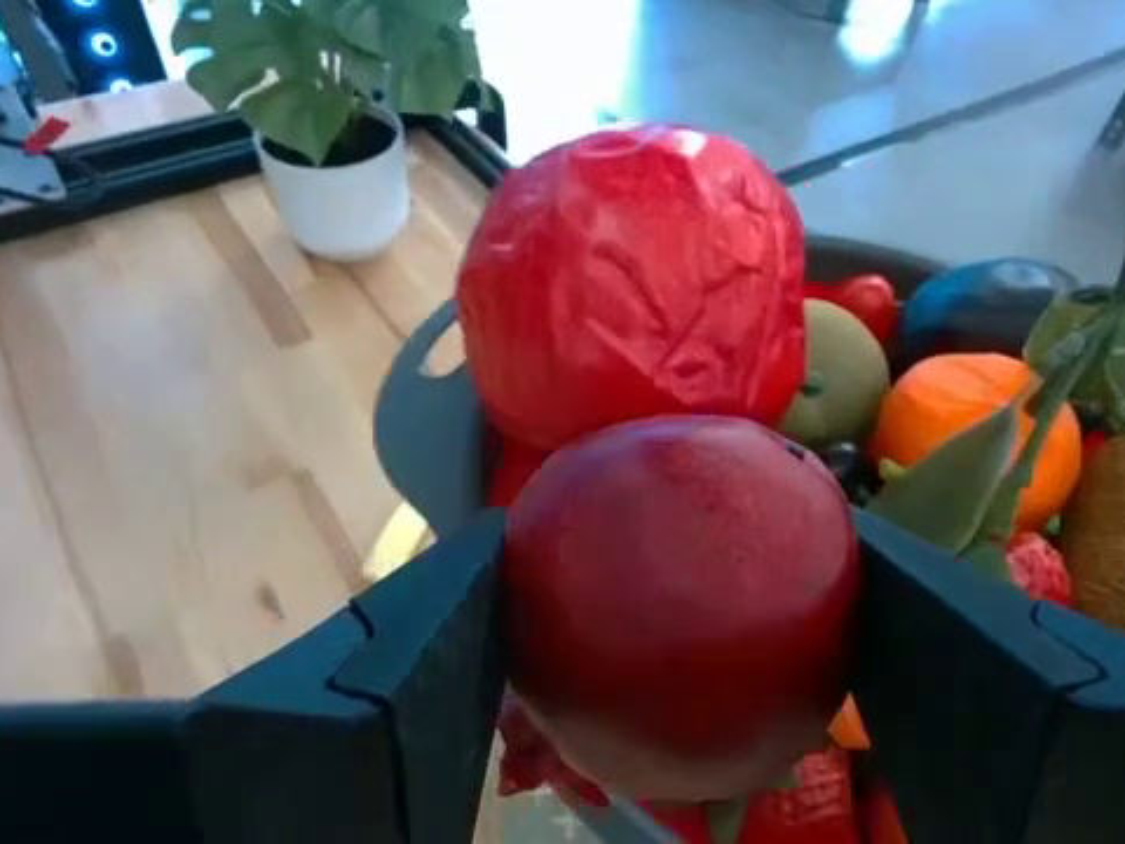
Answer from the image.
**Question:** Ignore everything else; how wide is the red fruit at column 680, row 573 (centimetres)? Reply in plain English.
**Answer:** To grasp the red fruit at column 680, row 573, the gripper must open about 3.9 centimetres.

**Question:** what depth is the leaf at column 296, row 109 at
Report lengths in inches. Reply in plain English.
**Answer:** Relative to the camera, the leaf at column 296, row 109 sits at a depth of 16.0 inches.

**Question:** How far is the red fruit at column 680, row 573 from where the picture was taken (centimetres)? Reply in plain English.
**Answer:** In camera coordinates, the red fruit at column 680, row 573 has a depth of 7.8 centimetres.

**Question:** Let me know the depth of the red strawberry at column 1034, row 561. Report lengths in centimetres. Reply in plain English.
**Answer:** From where the picture was taken, the red strawberry at column 1034, row 561 is about 14.6 centimetres away.

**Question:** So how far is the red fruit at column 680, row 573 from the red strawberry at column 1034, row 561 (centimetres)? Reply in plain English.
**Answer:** The vector from the red fruit at column 680, row 573 to the red strawberry at column 1034, row 561 has a length of 10.1 centimetres.

